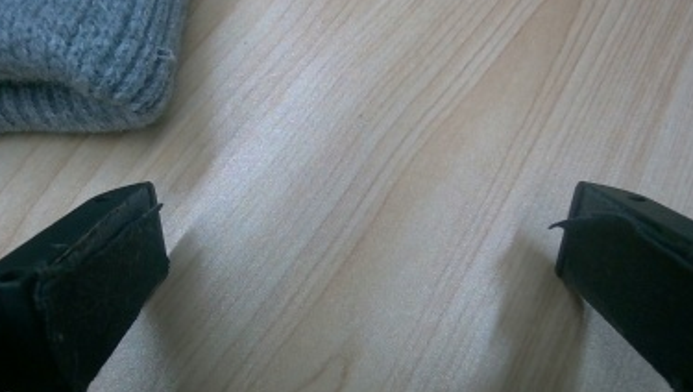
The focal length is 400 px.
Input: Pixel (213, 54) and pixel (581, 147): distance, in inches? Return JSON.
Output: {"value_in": 4.3}
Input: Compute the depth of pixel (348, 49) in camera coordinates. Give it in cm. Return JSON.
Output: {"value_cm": 12.3}
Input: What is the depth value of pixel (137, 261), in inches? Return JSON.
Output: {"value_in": 2.9}
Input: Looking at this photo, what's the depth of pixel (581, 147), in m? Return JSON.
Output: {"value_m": 0.112}
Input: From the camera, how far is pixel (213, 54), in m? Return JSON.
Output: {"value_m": 0.120}
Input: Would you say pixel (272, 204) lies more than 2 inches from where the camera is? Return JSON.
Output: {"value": true}
